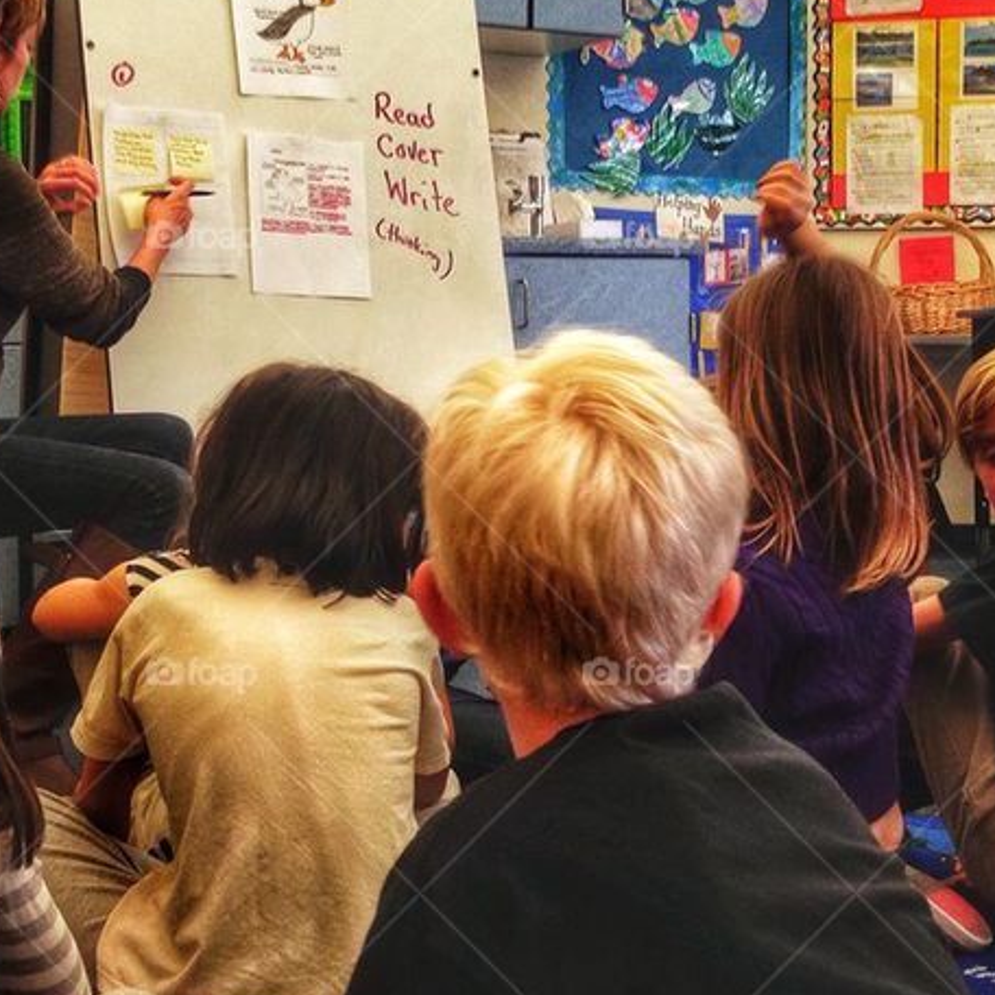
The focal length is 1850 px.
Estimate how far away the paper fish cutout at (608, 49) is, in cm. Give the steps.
Opposite edges: (583, 62), (645, 36)
Real span: about 18.9 cm
Span in pixels = sqrt((645 - 583)^2 + (62 - 36)^2) = 67 px
Distance = focal length * real span / span in pixels = 1850 * 18.9 / 67 = 521.9 cm
